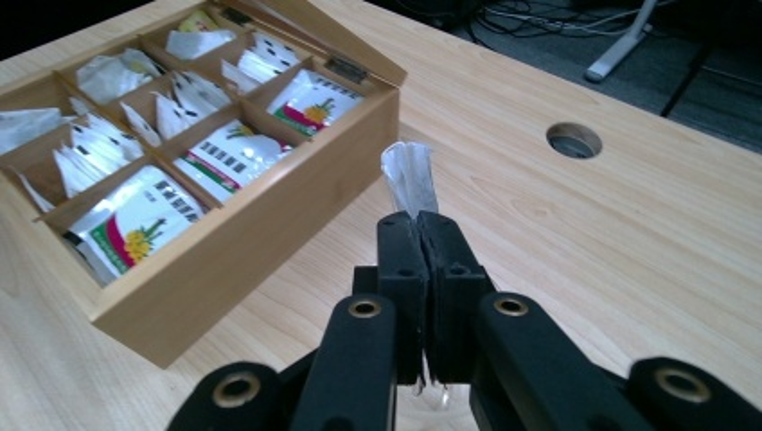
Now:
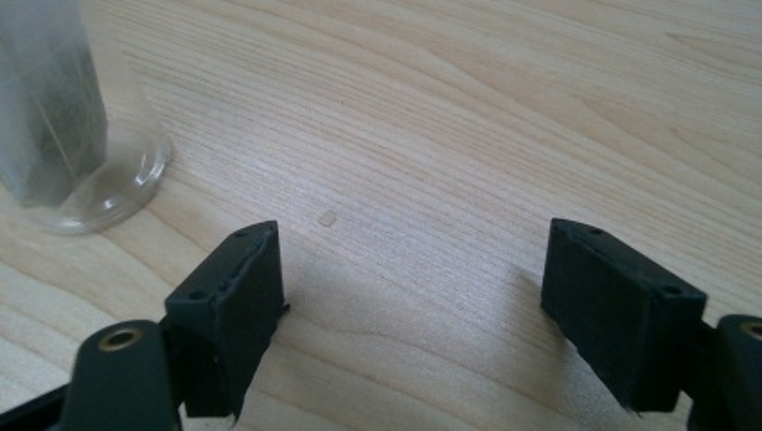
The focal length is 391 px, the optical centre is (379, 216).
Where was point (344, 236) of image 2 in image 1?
out of view
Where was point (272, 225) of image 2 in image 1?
on the gripper
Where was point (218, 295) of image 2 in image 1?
on the gripper
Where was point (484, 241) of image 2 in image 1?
out of view
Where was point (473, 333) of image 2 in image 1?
out of view
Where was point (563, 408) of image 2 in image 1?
out of view
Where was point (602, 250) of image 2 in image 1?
on the gripper
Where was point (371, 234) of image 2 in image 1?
out of view
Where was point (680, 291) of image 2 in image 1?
on the gripper
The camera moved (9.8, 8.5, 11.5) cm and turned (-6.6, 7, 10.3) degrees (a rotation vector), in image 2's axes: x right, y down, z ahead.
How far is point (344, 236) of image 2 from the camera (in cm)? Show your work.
Match in image 1: out of view, so can't triangulate
Depth ≈ 11.3 cm
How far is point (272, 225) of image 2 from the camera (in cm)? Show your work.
Match in image 1: it moves with the camera, so can't triangulate
Depth ≈ 8.8 cm
